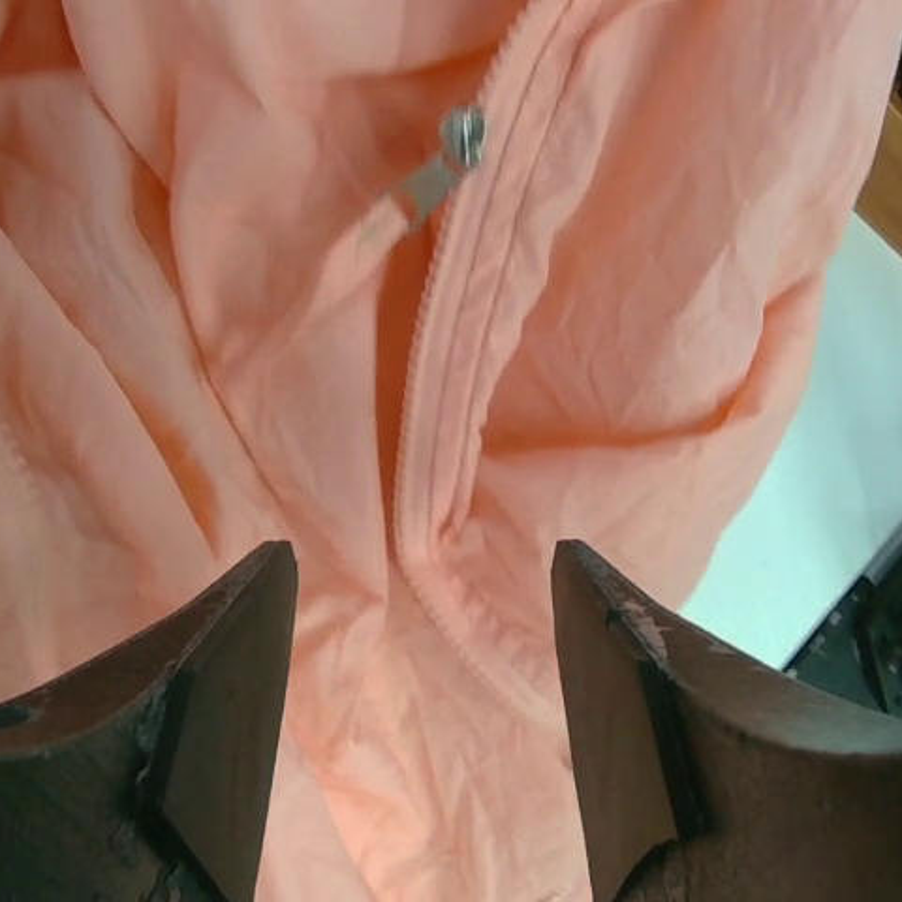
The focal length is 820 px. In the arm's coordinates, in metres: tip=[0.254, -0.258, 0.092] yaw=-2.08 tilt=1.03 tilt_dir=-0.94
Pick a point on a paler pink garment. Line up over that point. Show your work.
Paler pink garment: at (59, 342)
Where the gripper would land: (281, 530)
Gap right in the image ~ -0.053 m
Gap up in the image ~ 0.040 m
Image right, in the arm's axes = (cos(yaw), sin(yaw)) = (cos(-2.08), sin(-2.08)) = (-0.487, -0.873)
Image up, in the arm's axes = (-sin(yaw), cos(yaw)) = (0.873, -0.487)
Move = gap right * image right + gap up * image up = -0.053 * (-0.487, -0.873) + 0.040 * (0.873, -0.487) = (0.061, 0.027) m
Target = tip + move = (0.254, -0.258) + (0.061, 0.027) = (0.315, -0.231) m
Length of the move = sqrt(0.061**2 + 0.027**2) = 0.067 m
Lined up to begin with (within 0.02 m)? 0.067 >= 0.02, so no
